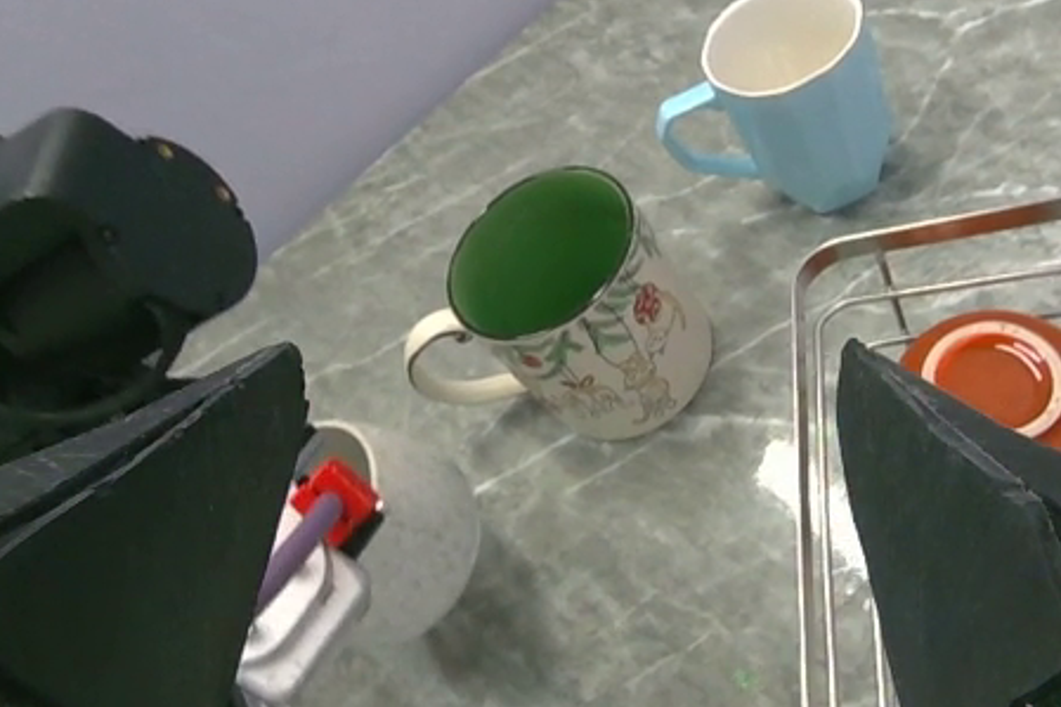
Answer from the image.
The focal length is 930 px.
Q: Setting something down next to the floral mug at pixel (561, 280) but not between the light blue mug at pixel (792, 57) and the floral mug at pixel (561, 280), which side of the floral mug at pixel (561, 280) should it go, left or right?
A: Left
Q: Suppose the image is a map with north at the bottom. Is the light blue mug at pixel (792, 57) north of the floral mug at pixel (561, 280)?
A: No
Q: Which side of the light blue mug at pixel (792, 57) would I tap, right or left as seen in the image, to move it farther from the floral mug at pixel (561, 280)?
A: Left
